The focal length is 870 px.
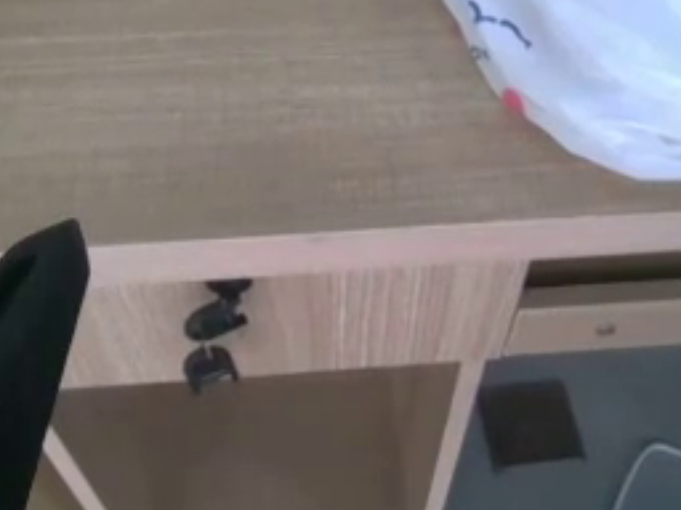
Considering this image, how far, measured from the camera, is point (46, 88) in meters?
0.430

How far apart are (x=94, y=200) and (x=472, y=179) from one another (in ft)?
0.547

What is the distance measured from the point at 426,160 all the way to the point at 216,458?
0.624 meters

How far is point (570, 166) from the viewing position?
0.404 m

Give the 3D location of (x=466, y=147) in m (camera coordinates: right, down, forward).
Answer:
(0.058, -0.049, 0.410)

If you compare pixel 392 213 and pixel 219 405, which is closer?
pixel 392 213

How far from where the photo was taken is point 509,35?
395 mm

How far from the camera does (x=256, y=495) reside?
0.922 meters

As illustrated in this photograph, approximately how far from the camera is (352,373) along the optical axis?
3.289 feet

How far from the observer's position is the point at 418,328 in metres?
0.476

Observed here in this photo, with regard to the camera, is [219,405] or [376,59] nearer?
[376,59]

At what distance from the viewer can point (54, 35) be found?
453mm

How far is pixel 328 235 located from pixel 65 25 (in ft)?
0.629

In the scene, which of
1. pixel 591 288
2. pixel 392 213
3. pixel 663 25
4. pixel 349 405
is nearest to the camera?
pixel 663 25

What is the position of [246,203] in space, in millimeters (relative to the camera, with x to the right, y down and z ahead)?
(-41, -22, 388)

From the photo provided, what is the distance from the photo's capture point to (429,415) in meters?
0.702

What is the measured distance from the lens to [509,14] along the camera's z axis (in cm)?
39.1

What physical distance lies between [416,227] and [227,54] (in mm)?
141

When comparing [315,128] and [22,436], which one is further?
[315,128]

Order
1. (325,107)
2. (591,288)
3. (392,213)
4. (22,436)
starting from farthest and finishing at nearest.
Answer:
(591,288), (325,107), (392,213), (22,436)

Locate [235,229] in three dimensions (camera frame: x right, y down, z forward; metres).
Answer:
(-0.045, -0.010, 0.380)

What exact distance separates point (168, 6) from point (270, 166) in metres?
0.126

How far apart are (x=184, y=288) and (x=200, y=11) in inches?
5.90
